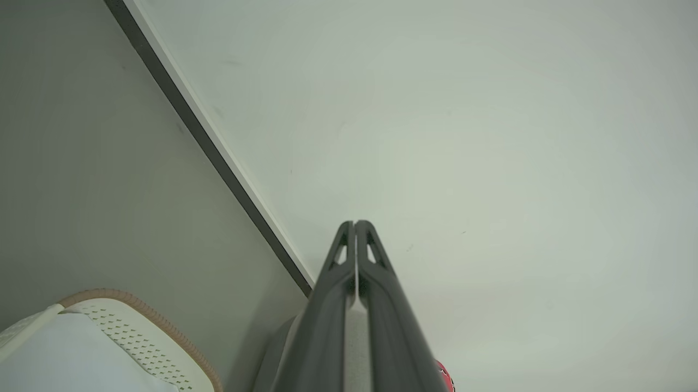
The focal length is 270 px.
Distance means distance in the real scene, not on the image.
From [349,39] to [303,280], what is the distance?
72.1cm

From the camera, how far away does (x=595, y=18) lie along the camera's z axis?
44.4 centimetres

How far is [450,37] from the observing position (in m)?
0.489

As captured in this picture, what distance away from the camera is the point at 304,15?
1.614 ft

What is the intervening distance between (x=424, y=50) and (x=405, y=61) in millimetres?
39

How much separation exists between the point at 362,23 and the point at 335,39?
0.196ft

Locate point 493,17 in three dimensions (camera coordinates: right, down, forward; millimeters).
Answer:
(258, -342, 464)

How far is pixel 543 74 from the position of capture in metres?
0.504

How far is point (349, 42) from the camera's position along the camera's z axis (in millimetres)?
511

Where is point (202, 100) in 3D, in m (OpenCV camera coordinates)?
(-0.339, -0.244, 0.599)

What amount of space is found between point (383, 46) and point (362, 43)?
0.130 ft

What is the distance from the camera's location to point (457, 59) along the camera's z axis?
50.8 cm

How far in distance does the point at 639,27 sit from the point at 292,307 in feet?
3.459

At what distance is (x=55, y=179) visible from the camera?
1.221 ft

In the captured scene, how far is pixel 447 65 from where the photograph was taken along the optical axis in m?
0.515

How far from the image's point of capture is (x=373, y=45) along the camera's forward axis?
51.0 cm

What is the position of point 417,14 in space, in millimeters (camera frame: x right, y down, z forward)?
(123, -352, 475)
